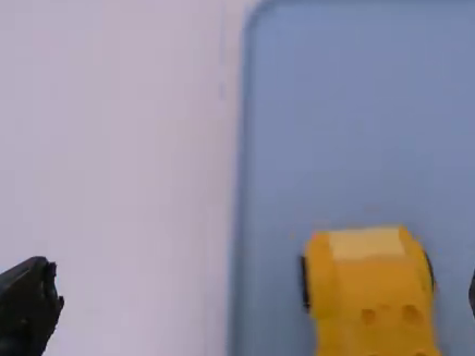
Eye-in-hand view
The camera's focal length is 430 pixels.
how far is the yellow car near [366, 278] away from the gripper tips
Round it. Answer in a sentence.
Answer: The straight-line distance between the gripper tips and the yellow car near [366, 278] is 10 cm.
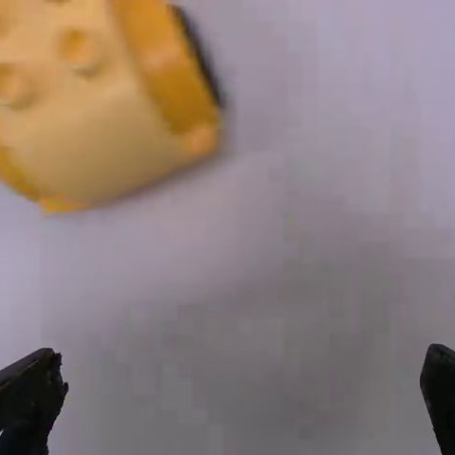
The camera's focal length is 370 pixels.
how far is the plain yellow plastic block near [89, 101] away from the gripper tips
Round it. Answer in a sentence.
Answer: The straight-line distance between the gripper tips and the plain yellow plastic block near [89, 101] is 7 cm.
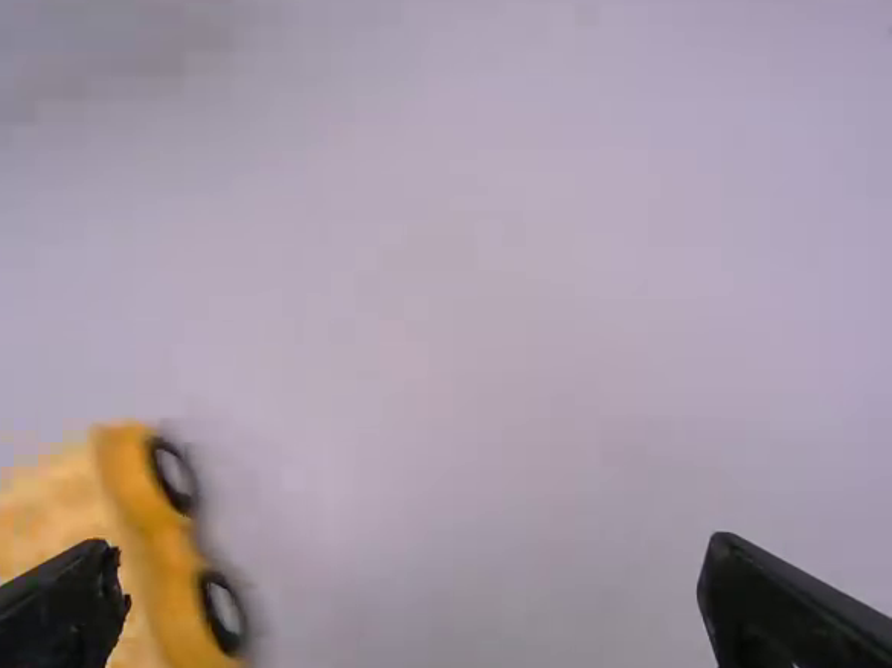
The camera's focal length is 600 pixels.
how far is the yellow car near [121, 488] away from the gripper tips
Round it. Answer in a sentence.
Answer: The straight-line distance between the gripper tips and the yellow car near [121, 488] is 12 cm.
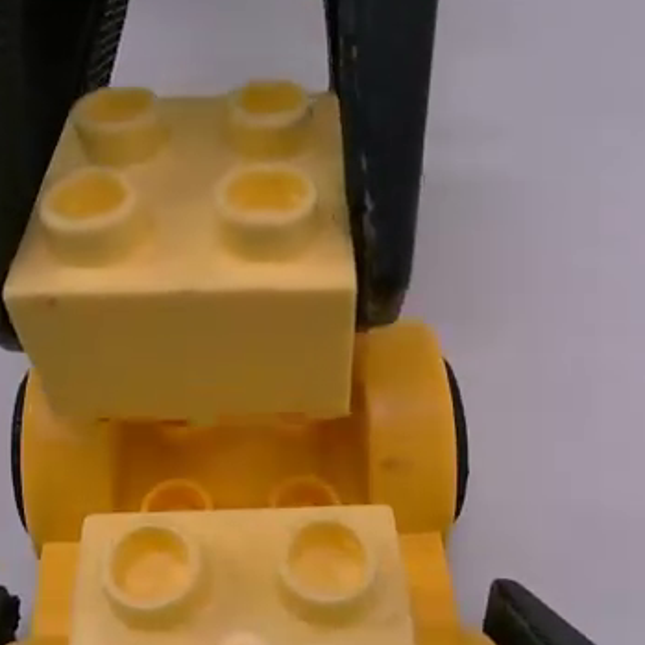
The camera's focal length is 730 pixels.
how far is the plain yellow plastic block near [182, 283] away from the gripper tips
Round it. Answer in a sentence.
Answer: The straight-line distance between the gripper tips and the plain yellow plastic block near [182, 283] is 5 cm.
